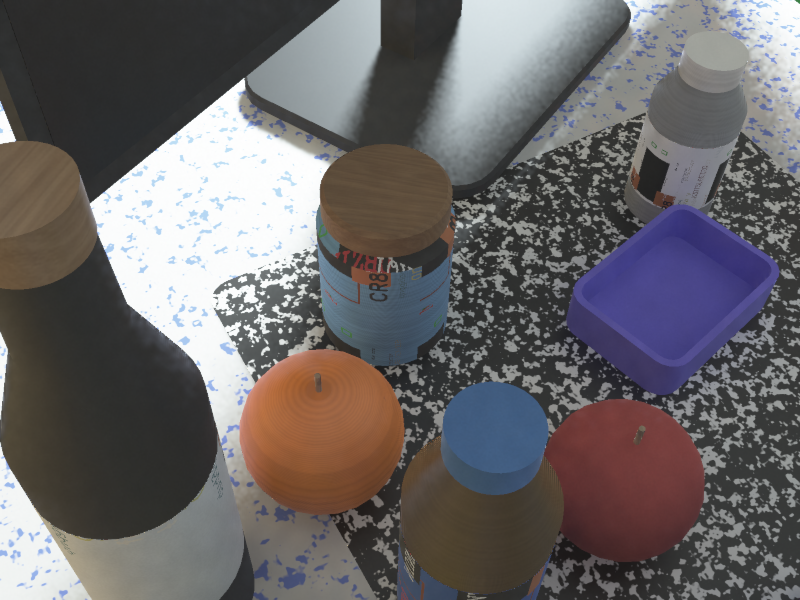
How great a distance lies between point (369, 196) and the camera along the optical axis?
400mm

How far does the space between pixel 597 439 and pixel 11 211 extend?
242 mm

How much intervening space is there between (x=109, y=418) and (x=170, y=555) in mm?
71

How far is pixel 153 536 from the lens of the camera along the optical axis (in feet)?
0.948

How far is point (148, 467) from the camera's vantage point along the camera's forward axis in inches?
10.47

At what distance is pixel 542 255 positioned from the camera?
507mm

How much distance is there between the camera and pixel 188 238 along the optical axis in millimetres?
510

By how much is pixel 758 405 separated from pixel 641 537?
4.82 inches

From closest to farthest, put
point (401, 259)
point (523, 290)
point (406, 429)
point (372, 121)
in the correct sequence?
point (401, 259), point (406, 429), point (523, 290), point (372, 121)

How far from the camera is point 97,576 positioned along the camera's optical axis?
1.013 ft

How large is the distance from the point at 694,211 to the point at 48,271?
366mm

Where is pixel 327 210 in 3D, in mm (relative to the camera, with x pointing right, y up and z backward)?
(-30, 37, -396)

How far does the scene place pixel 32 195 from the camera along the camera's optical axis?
209mm

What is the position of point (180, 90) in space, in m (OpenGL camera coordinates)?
(-0.090, 0.086, -0.397)

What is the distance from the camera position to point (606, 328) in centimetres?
45.2

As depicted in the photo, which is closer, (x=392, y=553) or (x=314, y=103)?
(x=392, y=553)

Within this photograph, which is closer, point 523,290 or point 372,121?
point 523,290
